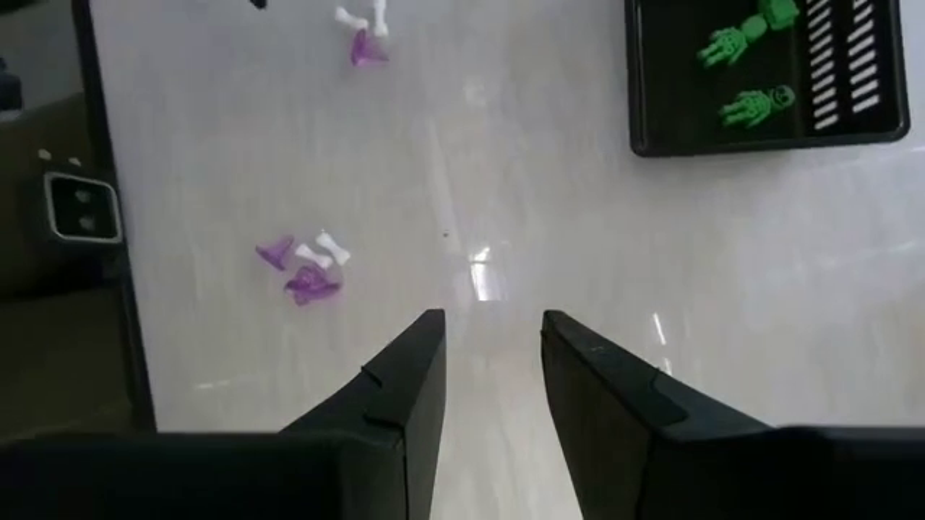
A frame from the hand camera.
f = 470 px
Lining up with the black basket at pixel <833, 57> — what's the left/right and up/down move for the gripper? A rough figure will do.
Right 173 mm; up 67 mm
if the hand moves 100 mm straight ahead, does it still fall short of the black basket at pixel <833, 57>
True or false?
True
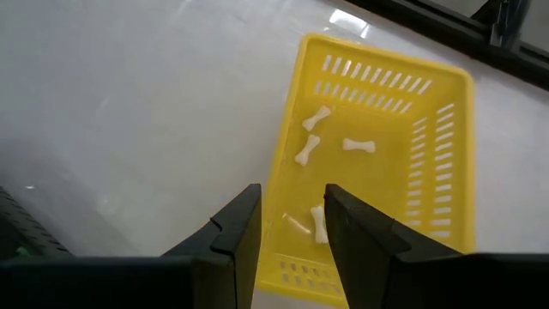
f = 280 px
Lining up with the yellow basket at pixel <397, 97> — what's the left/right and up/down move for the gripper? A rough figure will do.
Right 81 mm; up 21 mm
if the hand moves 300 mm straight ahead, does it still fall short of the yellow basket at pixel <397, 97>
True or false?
False
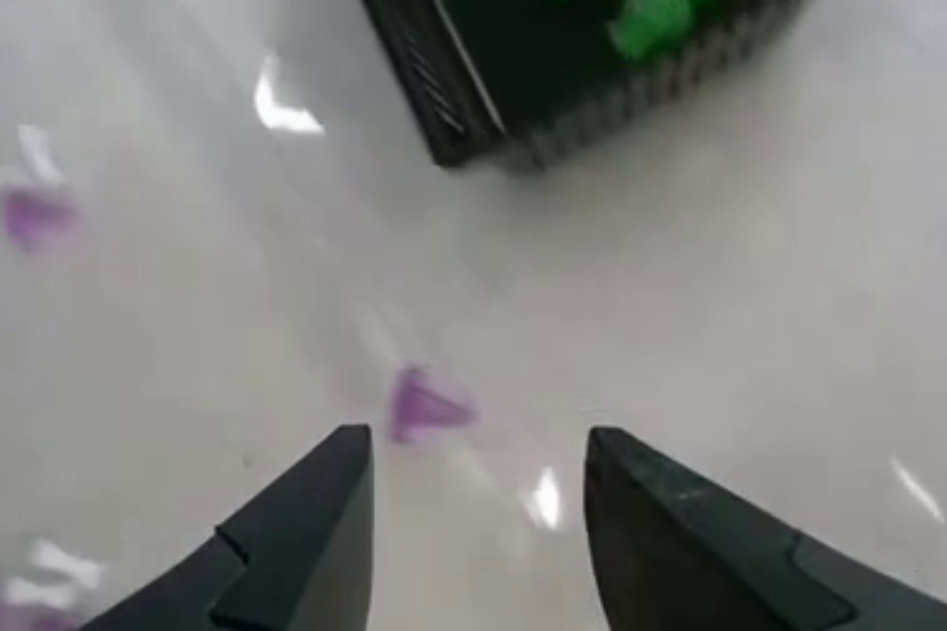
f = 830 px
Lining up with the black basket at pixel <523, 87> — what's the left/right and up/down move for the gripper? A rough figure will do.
Right 20 mm; up 37 mm
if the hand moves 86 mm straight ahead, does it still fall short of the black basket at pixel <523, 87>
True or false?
True
